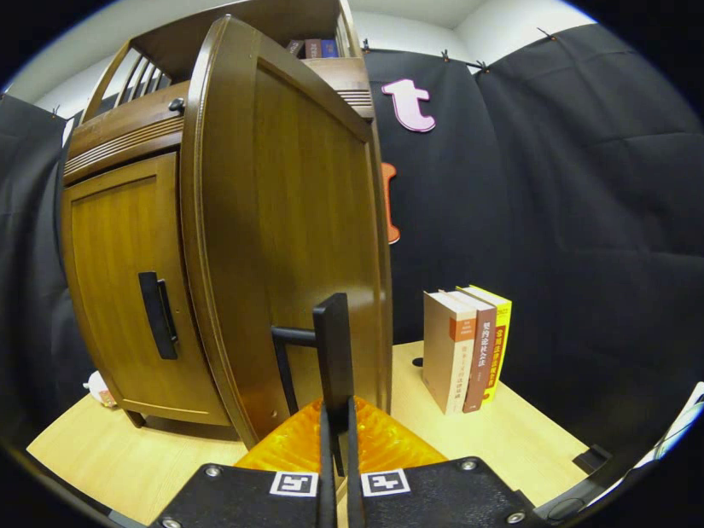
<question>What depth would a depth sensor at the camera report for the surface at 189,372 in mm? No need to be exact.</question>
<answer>About 363 mm</answer>
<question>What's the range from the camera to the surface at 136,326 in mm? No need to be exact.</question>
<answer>About 338 mm</answer>
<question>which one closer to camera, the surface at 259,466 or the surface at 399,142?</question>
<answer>The surface at 259,466</answer>
